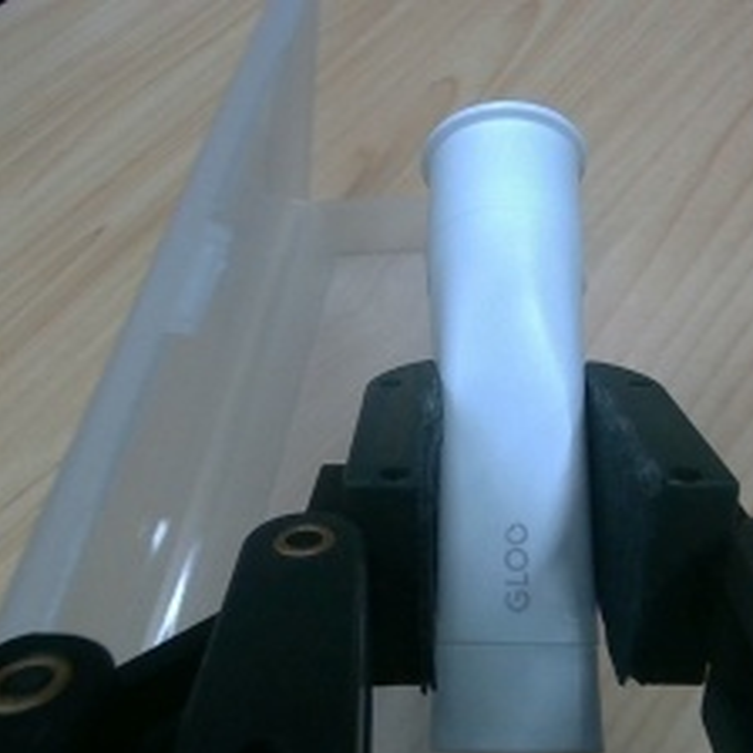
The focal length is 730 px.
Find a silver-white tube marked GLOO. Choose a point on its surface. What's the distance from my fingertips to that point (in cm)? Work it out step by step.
Where the fingertips would meet: pixel (506, 445), depth: about 11.2 cm
Silver-white tube marked GLOO: pixel (509, 418), depth: about 8.8 cm
Ahead = object depth - fingertip depth = 8.8 - 11.2 = -2.4 cm
Right of the fingertips: about -0.2 cm
Down from the fingertips: about -0.5 cm
Straight-line distance = sqrt(ahead^2 + right^2 + down^2) = sqrt((-2.4)^2 + (-0.2)^2 + (-0.5)^2) = 2.5 cm
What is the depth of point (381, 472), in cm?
7.6
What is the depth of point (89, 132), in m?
0.277
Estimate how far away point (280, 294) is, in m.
0.192
